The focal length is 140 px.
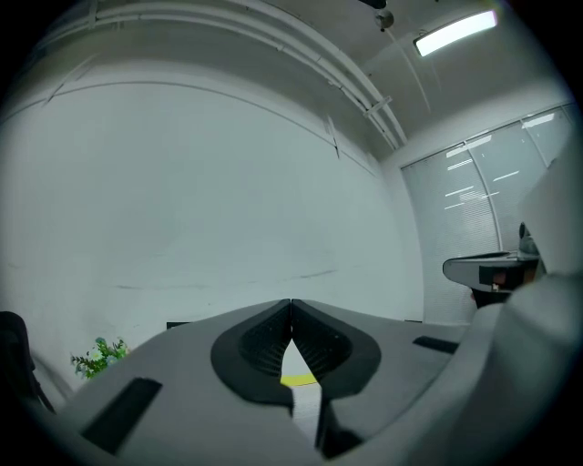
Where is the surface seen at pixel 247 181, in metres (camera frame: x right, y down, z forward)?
(-0.203, -0.243, 0.612)

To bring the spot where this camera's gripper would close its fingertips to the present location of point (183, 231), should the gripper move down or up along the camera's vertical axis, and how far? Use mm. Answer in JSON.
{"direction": "up", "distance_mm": 58}

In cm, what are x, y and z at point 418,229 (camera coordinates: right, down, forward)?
(183.1, -4.6, 155.5)

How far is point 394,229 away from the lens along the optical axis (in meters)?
1.663

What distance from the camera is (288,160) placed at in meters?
0.785

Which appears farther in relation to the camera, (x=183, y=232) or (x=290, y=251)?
(x=290, y=251)

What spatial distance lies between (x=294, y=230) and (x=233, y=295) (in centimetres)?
41.2

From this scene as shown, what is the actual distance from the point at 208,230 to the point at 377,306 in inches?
55.75

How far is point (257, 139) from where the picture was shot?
0.690 meters

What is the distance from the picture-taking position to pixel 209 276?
0.453 m

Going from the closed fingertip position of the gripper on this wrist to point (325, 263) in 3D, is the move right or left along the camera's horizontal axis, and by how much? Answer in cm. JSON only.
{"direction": "right", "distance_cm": 19.7}

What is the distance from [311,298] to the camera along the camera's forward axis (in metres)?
0.669

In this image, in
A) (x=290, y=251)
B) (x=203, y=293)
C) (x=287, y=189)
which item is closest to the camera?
(x=203, y=293)

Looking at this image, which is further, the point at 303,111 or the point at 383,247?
the point at 383,247

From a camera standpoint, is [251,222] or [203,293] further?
[251,222]

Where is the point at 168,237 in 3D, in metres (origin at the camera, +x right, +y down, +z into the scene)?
(-0.432, 0.015, 0.398)

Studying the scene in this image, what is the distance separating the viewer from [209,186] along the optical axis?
51.3cm

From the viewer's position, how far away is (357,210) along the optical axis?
112.1 centimetres

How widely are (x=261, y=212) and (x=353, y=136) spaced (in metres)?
2.037

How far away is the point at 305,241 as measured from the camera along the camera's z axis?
0.730 metres

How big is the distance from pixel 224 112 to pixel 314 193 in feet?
2.437

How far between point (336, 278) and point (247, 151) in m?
0.887

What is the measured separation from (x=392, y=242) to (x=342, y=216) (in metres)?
1.072

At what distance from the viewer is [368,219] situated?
1.211 metres

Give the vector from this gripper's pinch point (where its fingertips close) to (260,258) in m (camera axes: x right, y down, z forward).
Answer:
(-0.137, 0.058, 0.465)

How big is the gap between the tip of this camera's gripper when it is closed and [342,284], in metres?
0.842

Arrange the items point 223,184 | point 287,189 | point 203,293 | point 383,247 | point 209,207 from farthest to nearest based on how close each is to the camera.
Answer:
point 383,247, point 287,189, point 223,184, point 209,207, point 203,293
